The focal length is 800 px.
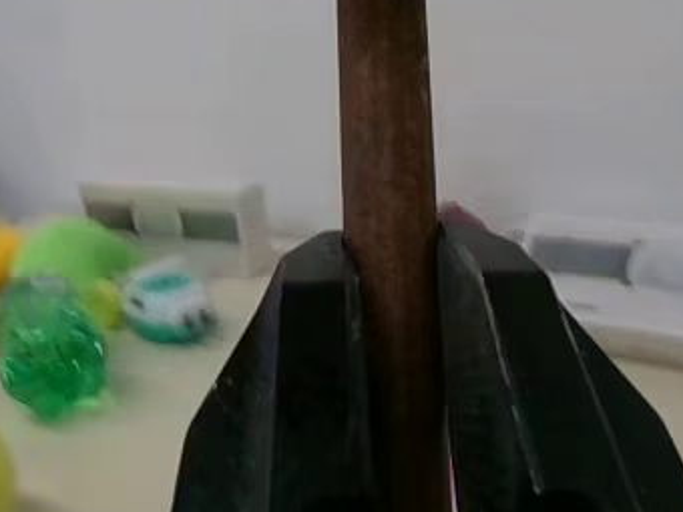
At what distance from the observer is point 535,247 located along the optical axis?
1.573 ft

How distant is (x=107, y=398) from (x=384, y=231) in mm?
418

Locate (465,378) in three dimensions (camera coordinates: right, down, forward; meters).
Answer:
(0.012, 0.012, 0.079)

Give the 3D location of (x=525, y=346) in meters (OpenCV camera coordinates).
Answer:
(0.016, 0.008, 0.071)

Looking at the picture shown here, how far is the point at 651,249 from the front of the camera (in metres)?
0.487

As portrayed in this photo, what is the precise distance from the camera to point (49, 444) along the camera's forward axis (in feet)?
1.416

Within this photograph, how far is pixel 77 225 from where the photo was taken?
2.038ft

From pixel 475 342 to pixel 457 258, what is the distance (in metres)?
0.013

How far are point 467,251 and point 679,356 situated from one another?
1.345 feet

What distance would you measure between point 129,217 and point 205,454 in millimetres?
631

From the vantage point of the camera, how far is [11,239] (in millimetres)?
652

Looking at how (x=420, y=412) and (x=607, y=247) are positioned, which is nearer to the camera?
(x=420, y=412)

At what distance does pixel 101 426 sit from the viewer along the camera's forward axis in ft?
1.472

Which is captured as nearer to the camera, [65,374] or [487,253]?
[487,253]

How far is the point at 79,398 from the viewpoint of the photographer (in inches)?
17.35

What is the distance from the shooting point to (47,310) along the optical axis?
456 millimetres

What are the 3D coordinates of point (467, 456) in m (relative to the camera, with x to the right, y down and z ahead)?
(0.012, 0.019, 0.076)

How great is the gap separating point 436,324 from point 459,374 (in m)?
0.014

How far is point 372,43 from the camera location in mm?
97
